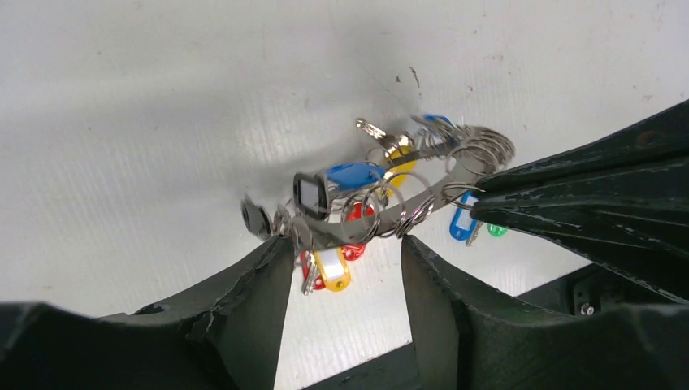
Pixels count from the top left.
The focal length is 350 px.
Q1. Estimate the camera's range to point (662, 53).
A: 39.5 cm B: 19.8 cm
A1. A: 39.5 cm

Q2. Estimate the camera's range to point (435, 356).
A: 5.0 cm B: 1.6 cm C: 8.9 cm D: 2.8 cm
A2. C: 8.9 cm

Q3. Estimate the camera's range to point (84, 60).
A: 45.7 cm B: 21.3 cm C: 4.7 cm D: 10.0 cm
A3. B: 21.3 cm

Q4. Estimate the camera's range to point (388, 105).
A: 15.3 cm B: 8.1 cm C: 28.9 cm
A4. C: 28.9 cm

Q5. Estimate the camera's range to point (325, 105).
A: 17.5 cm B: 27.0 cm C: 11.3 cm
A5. B: 27.0 cm

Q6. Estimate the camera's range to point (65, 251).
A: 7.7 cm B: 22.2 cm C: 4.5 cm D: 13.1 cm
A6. B: 22.2 cm

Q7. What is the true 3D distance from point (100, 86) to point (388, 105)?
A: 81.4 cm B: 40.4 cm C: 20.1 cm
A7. C: 20.1 cm

